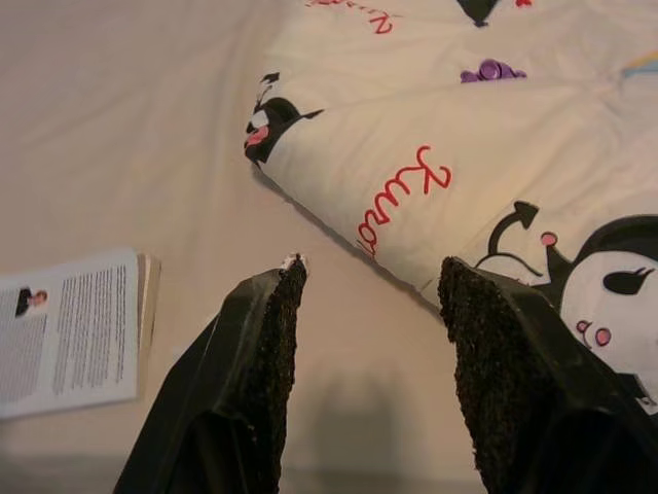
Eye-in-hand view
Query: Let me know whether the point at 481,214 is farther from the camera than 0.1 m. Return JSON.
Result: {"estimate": true}
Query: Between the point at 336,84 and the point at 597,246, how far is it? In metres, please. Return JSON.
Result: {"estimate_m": 0.319}
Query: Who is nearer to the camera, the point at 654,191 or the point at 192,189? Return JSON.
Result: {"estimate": "point at 654,191"}
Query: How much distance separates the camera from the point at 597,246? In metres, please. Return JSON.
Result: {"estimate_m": 0.272}
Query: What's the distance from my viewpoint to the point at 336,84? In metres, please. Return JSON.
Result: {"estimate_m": 0.472}
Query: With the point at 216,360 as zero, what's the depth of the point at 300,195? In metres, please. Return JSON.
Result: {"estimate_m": 0.337}
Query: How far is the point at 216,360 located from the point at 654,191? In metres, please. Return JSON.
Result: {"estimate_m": 0.325}
